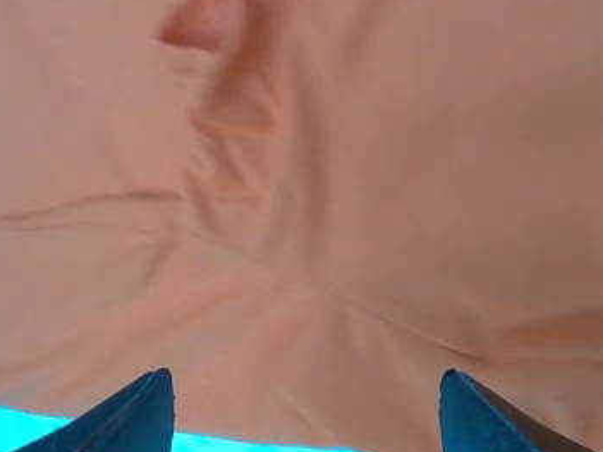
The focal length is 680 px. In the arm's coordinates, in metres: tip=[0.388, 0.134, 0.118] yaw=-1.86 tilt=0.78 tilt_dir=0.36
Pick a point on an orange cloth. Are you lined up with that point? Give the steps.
Orange cloth: at (310, 148)
Where the gripper would land if lowered vertically: (462, 284)
Offset right in the image ≈ -0.060 m
Offset up in the image ≈ 0.045 m
Image right, in the arm's axes = (cos(yaw), sin(yaw)) = (cos(-1.86), sin(-1.86)) = (-0.285, -0.958)
Image up, in the arm's axes = (-sin(yaw), cos(yaw)) = (0.958, -0.285)
Move = offset right × image right + offset up × image up = -0.060 × (-0.285, -0.958) + 0.045 × (0.958, -0.285) = (0.060, 0.045) m
Target = tip + move = (0.388, 0.134) + (0.060, 0.045) = (0.448, 0.179) m
Distance to move = √(0.060² + 0.045²) = 0.075 m
Lined up (within 0.02 m)? 0.075 ≥ 0.02, so no
